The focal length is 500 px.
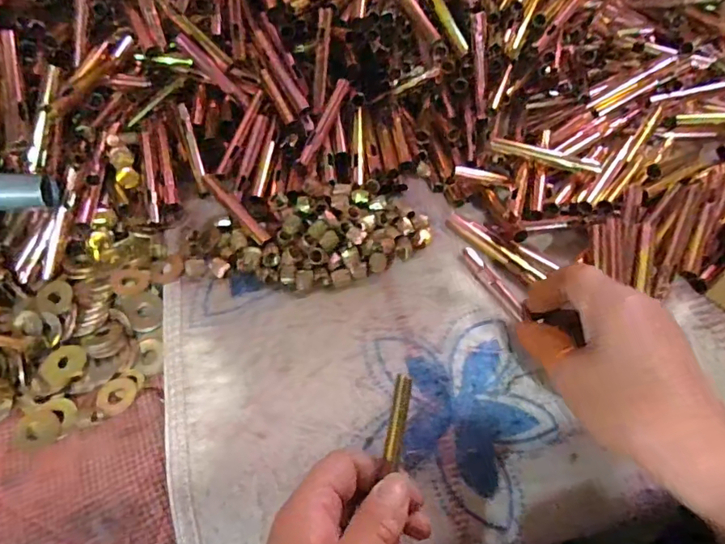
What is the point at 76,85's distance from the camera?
34.4 cm

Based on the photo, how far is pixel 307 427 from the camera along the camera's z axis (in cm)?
28.4

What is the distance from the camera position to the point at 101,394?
304 mm

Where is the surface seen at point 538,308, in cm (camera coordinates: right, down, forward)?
(10.6, 2.2, 30.5)

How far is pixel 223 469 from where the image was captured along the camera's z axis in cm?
26.9

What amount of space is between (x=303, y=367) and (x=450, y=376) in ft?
0.290

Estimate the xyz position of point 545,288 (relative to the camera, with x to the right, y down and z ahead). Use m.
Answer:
(0.107, 0.010, 0.296)

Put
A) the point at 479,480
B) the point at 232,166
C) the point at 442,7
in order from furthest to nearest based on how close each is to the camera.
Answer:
the point at 442,7 > the point at 232,166 > the point at 479,480

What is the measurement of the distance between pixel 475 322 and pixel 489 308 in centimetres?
1.5

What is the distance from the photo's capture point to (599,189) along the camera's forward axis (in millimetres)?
374

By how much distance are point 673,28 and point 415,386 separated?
441mm

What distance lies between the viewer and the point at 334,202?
1.195ft

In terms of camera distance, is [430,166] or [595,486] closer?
[595,486]

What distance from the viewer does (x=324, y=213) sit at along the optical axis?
358 millimetres

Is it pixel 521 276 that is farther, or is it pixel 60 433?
pixel 521 276

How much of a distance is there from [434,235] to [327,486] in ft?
0.649

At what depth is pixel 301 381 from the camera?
29.9cm

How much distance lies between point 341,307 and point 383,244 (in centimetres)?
5.4

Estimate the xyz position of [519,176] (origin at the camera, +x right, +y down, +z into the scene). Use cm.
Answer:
(11.9, -7.2, 38.4)

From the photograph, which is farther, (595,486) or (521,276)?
(521,276)

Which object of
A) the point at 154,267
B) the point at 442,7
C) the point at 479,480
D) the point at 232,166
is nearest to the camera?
the point at 479,480

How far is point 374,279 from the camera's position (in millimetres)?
345

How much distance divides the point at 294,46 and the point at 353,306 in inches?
9.05
